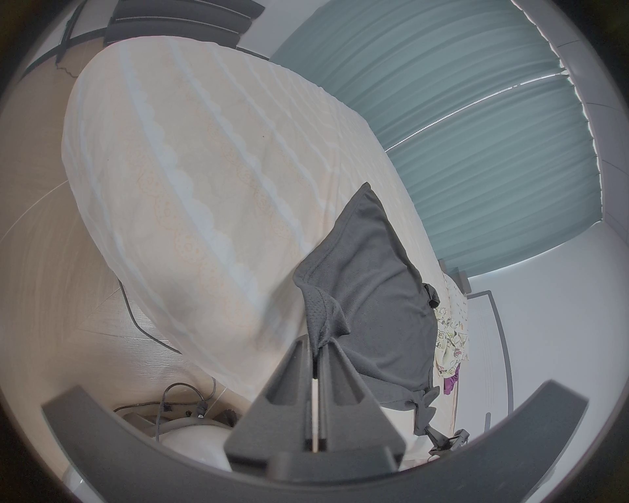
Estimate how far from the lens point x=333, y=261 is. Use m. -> About 0.192 metres
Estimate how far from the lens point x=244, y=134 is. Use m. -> About 0.159 metres
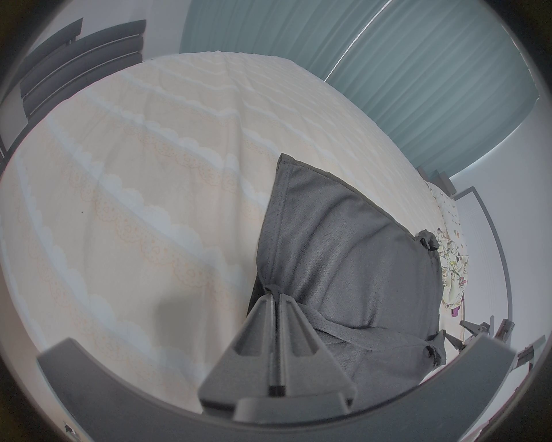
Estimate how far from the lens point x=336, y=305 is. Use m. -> About 0.124 metres
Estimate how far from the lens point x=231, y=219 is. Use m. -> About 0.118 metres
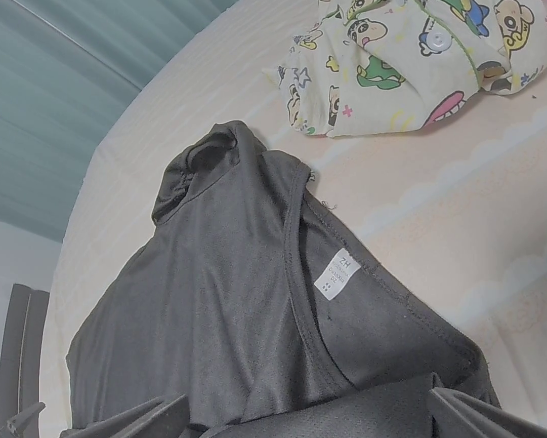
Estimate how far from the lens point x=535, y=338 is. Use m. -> About 0.084 metres
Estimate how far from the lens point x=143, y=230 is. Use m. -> About 0.383 metres
